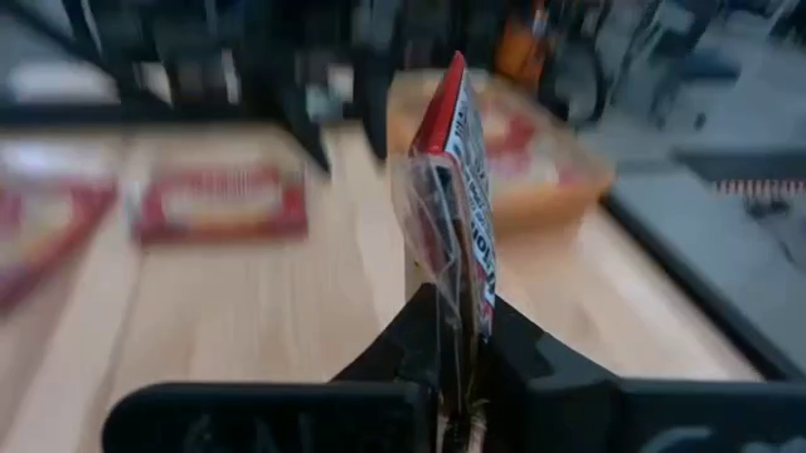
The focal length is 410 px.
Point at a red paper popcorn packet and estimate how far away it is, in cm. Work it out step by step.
Position in the image: (203, 203)
Edge pixels: (134, 205), (304, 201)
Apparent size = sqrt((304 - 134)^2 + (205 - 201)^2) = 170 px
True size: about 15.5 cm
Distance from the camera = focal length * true size / apparent size = 410 * 15.5 / 170 = 37.4 cm
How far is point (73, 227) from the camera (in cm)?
34.8
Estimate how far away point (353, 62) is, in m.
0.272
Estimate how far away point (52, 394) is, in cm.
25.3
